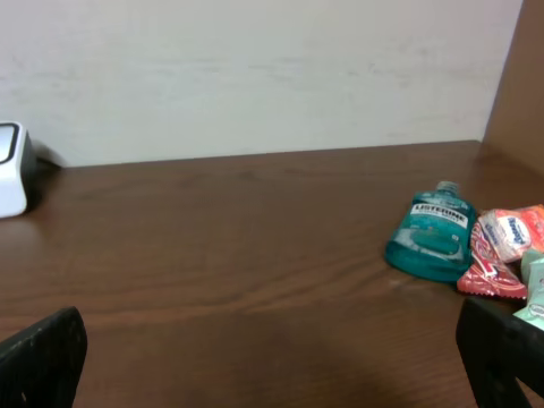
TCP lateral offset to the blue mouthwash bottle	Right 0.160 m.
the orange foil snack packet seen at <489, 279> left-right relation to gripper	Right.
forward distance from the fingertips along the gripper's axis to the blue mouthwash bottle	0.237 m.
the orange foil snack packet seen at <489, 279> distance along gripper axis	0.198 m.
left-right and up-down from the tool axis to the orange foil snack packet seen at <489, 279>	Right 0.201 m, down 0.127 m.
